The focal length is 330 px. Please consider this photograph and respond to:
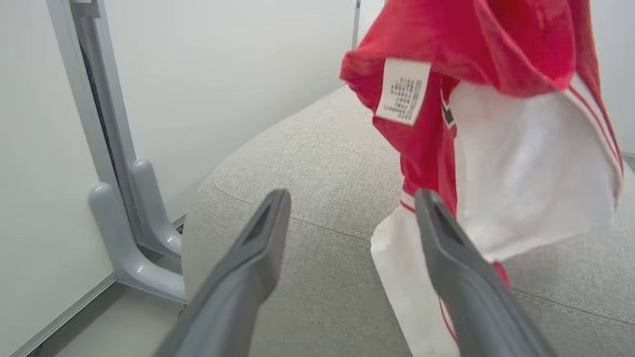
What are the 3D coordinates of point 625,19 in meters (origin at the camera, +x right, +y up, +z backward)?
(0.985, 0.515, -0.919)

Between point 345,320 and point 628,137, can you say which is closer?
point 345,320

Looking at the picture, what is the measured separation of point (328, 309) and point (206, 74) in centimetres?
54.8

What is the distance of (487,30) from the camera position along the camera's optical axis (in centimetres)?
11.5

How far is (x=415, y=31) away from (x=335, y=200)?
208 mm

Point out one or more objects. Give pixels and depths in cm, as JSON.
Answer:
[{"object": "seat", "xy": [335, 322], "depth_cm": 31.0}]

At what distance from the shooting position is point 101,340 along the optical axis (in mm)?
574

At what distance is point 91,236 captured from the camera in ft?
1.782

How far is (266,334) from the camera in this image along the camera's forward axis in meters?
0.367

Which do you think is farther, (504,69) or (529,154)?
(529,154)

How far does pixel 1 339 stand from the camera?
451 mm

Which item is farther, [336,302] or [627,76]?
[627,76]

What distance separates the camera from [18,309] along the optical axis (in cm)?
46.6

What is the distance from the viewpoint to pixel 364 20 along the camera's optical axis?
131.6 centimetres

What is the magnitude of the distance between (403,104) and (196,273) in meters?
0.328

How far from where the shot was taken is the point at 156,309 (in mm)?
626

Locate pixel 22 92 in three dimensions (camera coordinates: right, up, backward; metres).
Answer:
(-0.341, 0.100, -0.416)

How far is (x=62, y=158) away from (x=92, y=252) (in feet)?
0.527
